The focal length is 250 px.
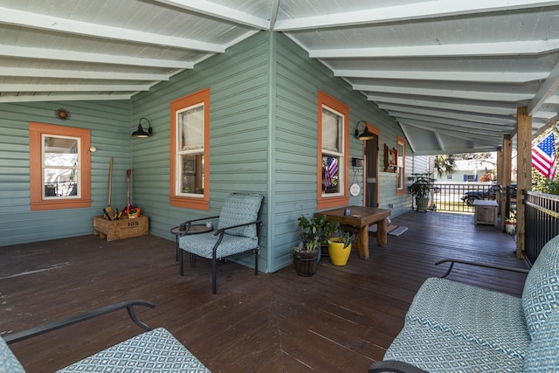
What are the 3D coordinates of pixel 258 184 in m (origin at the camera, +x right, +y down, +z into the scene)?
(-0.27, -0.02, 3.33)

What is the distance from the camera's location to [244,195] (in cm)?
341

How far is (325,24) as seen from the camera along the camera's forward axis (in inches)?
107

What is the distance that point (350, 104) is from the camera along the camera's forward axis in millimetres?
5098

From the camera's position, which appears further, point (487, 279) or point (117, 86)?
point (117, 86)

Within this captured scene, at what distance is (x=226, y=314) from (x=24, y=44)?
3.91 metres

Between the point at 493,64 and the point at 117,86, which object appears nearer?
the point at 493,64

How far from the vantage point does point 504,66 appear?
3.09 meters

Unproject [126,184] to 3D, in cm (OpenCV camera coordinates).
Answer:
(-354, -4, 577)

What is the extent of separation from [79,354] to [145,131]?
4.39 metres

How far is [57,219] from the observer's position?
16.0 feet

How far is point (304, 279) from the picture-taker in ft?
9.89

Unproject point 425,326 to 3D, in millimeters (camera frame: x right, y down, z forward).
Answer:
(794, 759, 1355)

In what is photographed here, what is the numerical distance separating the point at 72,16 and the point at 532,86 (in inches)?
224

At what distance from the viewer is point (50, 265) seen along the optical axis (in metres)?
3.42

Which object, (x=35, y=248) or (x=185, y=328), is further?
(x=35, y=248)

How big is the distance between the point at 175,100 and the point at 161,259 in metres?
2.86

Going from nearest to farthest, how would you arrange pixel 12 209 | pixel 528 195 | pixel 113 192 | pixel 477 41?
pixel 477 41 < pixel 528 195 < pixel 12 209 < pixel 113 192

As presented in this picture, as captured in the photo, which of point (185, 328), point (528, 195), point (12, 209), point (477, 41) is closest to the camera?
point (185, 328)

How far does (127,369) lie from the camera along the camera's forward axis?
1067 millimetres

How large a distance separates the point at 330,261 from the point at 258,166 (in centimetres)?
175

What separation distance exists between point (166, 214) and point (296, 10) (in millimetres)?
4060

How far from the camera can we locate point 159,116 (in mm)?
5035
